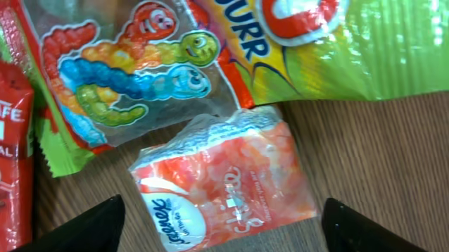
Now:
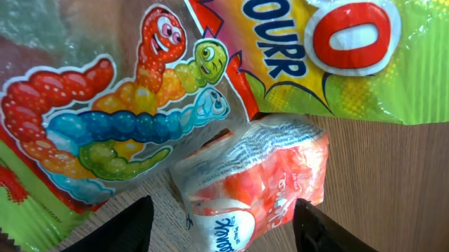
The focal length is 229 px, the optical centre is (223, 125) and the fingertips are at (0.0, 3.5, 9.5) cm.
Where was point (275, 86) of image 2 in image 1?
[255, 72]
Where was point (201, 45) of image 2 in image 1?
[194, 35]
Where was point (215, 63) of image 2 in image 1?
[205, 51]
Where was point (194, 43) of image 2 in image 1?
[185, 32]
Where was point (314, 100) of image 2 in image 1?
[281, 80]
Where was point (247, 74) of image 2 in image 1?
[236, 63]
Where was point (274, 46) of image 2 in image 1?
[242, 28]
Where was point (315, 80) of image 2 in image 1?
[277, 57]
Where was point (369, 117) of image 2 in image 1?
[330, 94]
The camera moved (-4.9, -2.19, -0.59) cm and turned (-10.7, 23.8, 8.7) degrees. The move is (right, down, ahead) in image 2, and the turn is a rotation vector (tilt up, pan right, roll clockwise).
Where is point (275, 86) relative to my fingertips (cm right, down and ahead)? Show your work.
In image 1: (255, 72)
Lens distortion: small
Without the rotation = (255, 72) rotated by (10.7, -23.8, -8.7) degrees = (144, 24)
Parallax in x = 144 − 275 = -131 px
Pixels from centre = 144 − 223 = -79 px
Depth = (focal length × move right − pixels from centre × move ahead) / parallax = (229 × (-4.9) − (-79) × (-0.59)) / (-131) = (-1122.1 − 46.61) / (-131) = -1168.71 / (-131) = 8.9 cm
Right of the camera = (x − centre x) × depth / focal length = (275 − 223) × 8.9 / 229 = 2.0 cm
Down from the camera = (y − centre y) × depth / focal length = (86 − 125) × 8.9 / 229 = -1.5 cm
From the fingertips = (right, down, depth) − fingertips = (2.0, -1.5, 8.9) − (0.0, 3.5, 9.5) = (2.0, -5.0, -0.6) cm
Would the fingertips close on that exact spot? no
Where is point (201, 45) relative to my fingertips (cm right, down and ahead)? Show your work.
In image 1: (194, 35)
Lens distortion: small
Without the rotation = (194, 35) rotated by (10.7, -23.8, -8.7) degrees = (53, -27)
Parallax in x = 53 − 201 = -148 px
Pixels from centre = 53 − 223 = -170 px
Depth = (focal length × move right − pixels from centre × move ahead) / parallax = (229 × (-4.9) − (-170) × (-0.59)) / (-148) = (-1122.1 − 100.3) / (-148) = -1222.4 / (-148) = 8.3 cm
Right of the camera = (x − centre x) × depth / focal length = (201 − 223) × 8.3 / 229 = -0.8 cm
Down from the camera = (y − centre y) × depth / focal length = (45 − 125) × 8.3 / 229 = -2.9 cm
From the fingertips = (right, down, depth) − fingertips = (-0.8, -2.9, 8.3) − (0.0, 3.5, 9.5) = (-0.8, -6.4, -1.2) cm
Would the fingertips close on that exact spot? no
